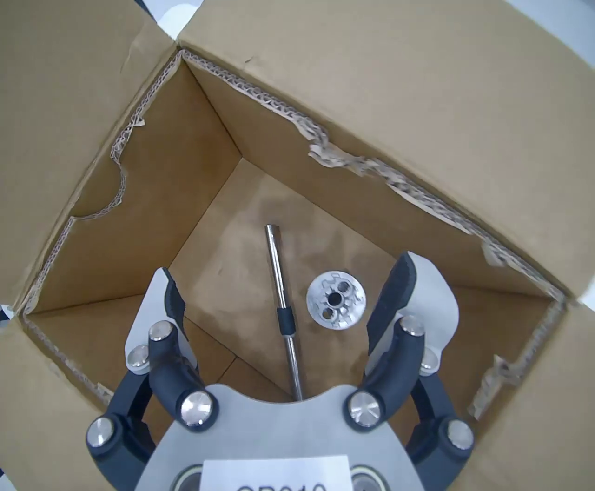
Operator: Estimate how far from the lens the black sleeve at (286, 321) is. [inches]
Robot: Somewhere near 10.5 in.
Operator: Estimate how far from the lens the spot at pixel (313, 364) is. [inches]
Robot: Somewhere near 10.9 in.
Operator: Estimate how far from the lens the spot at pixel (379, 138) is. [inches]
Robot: Somewhere near 5.2 in.
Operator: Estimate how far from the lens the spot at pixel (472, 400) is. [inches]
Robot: Somewhere near 5.6 in.
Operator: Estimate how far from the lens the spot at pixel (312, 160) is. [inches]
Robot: Somewhere near 6.7 in.
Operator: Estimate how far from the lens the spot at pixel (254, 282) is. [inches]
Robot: Somewhere near 11.2 in.
